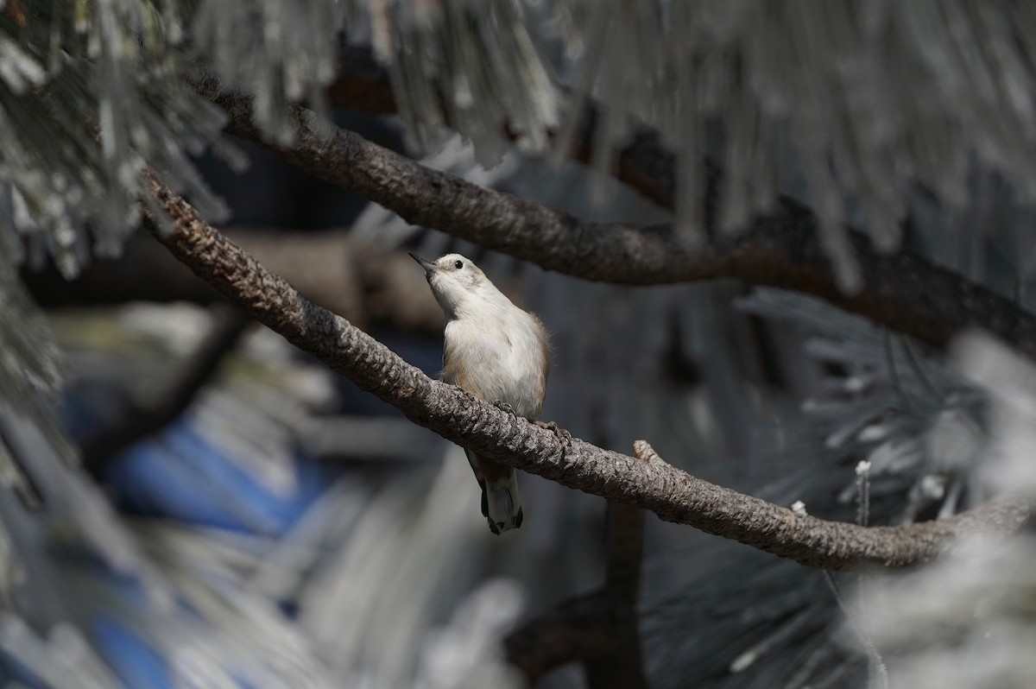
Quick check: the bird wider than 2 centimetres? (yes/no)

yes

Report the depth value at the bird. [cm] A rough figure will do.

77

